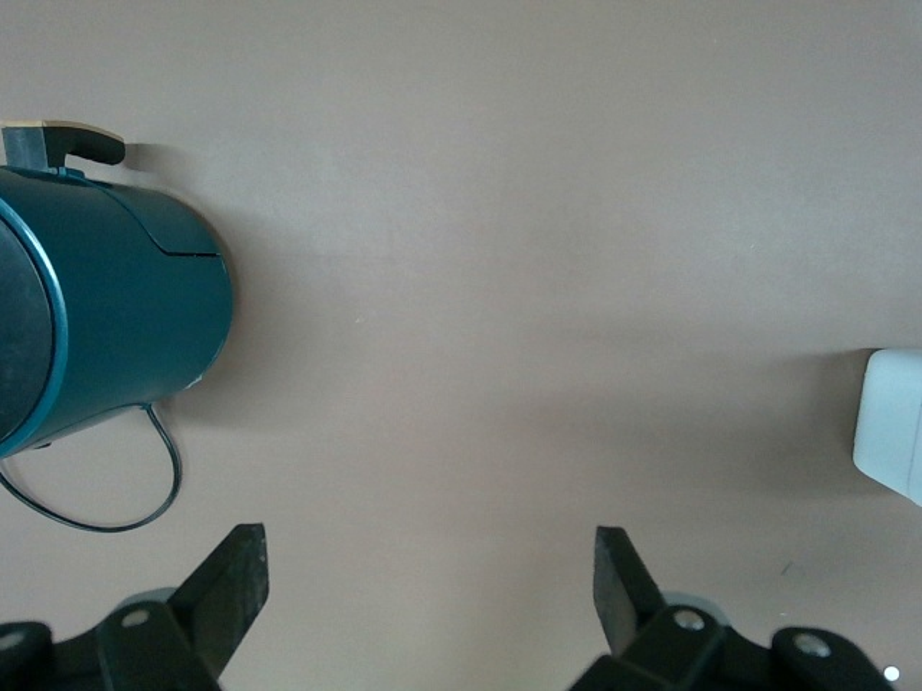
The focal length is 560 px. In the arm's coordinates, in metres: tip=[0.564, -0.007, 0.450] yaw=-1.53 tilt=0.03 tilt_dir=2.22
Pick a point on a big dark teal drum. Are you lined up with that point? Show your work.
Big dark teal drum: at (117, 301)
Where the gripper would land: (465, 365)
Offset right in the image ~ -0.256 m
Offset up in the image ~ 0.078 m
Image right, in the arm's axes = (cos(yaw), sin(yaw)) = (cos(-1.53), sin(-1.53)) = (0.041, -0.999)
Image up, in the arm's axes = (-sin(yaw), cos(yaw)) = (0.999, 0.041)
Move = offset right * image right + offset up * image up = -0.256 * (0.041, -0.999) + 0.078 * (0.999, 0.041) = (0.067, 0.259) m
Goal = tip + move = (0.564, -0.007) + (0.067, 0.259) = (0.631, 0.252) m
Distance to move = sqrt(0.067**2 + 0.259**2) = 0.268 m
Lined up (within 0.02 m)? 0.268 >= 0.02, so no
